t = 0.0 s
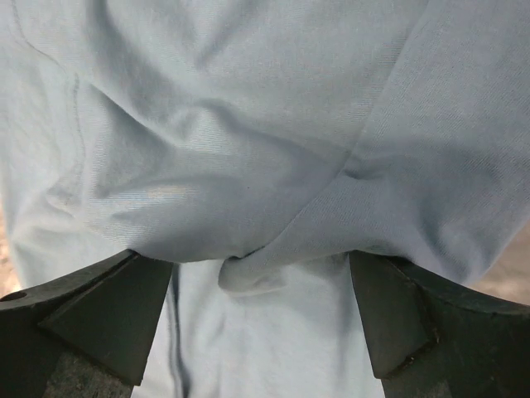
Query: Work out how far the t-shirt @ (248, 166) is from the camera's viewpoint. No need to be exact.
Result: 14 centimeters
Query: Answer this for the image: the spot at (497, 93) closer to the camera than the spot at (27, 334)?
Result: No
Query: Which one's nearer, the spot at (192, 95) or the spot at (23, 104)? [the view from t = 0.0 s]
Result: The spot at (192, 95)
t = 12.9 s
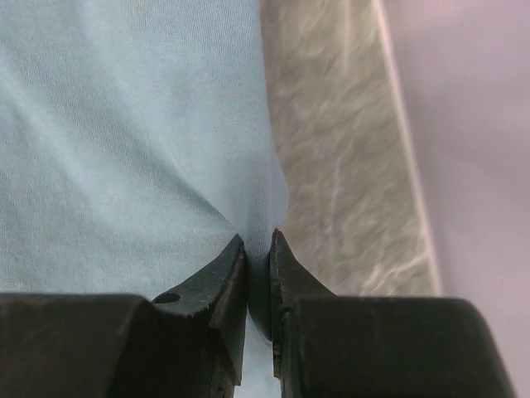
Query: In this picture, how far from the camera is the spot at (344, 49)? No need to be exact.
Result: 19 centimeters
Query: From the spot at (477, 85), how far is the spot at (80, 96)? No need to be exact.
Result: 21 centimeters
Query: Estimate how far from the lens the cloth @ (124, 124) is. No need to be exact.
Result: 17 centimeters
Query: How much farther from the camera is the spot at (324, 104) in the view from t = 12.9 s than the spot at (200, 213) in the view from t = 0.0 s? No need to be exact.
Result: 6 centimeters
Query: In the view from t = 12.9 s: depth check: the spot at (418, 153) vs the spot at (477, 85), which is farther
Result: The spot at (418, 153)
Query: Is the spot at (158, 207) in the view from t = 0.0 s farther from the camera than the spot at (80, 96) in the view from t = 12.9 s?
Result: No
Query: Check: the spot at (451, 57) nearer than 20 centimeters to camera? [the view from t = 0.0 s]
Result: Yes
